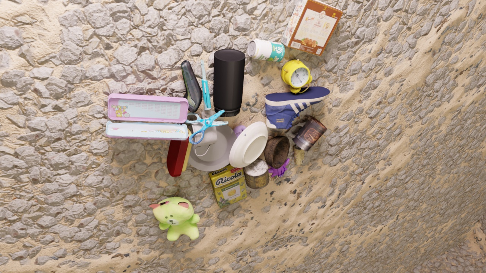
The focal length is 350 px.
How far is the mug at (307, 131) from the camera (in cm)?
126.9
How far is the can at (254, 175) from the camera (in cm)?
127.1
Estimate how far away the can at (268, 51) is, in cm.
100.2
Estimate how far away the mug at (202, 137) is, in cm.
105.5
